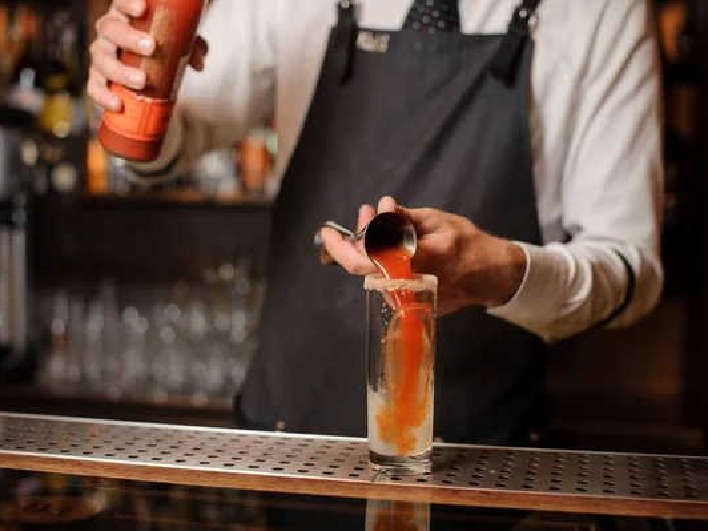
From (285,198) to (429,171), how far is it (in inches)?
10.2

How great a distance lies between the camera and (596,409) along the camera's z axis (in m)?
3.06

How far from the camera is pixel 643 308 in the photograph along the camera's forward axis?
1.53m

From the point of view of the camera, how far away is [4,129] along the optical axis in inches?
119

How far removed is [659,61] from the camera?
62.3 inches

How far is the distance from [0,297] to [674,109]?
2257 millimetres

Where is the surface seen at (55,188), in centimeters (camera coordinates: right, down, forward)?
(-102, -26, 326)

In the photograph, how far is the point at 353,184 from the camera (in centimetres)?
161

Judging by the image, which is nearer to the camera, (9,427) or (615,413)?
(9,427)

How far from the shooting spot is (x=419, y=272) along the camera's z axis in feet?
3.63

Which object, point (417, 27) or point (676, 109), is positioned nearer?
point (417, 27)

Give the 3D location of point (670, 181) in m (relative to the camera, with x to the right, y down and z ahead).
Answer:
(0.98, -0.26, 2.95)

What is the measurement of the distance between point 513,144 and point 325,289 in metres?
0.39

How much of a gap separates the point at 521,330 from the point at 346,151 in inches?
16.7

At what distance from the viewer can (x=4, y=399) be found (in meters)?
3.02

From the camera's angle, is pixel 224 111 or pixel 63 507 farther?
pixel 224 111

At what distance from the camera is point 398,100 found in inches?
63.8

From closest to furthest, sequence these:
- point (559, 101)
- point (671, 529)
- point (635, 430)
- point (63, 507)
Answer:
point (671, 529) → point (63, 507) → point (559, 101) → point (635, 430)

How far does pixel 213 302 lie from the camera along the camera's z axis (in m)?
3.39

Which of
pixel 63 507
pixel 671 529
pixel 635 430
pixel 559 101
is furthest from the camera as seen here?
pixel 635 430

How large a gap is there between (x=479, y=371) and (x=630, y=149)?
0.43 meters

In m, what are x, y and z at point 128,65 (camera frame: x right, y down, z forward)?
(-0.27, -0.24, 1.17)

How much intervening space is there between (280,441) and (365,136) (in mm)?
656
